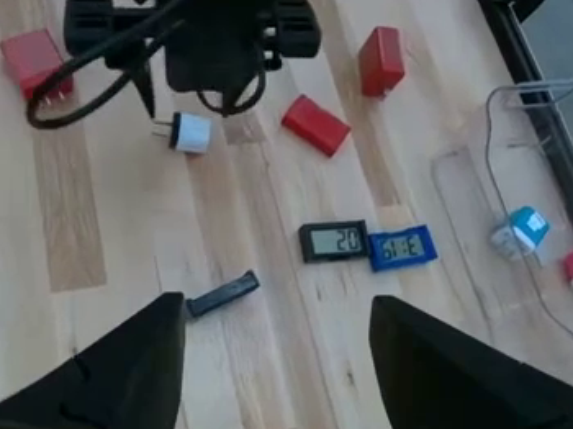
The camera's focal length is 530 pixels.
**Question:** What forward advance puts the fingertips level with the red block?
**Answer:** The red block: 43.2 centimetres.

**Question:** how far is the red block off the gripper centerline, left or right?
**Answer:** Looks like 7.3 centimetres right.

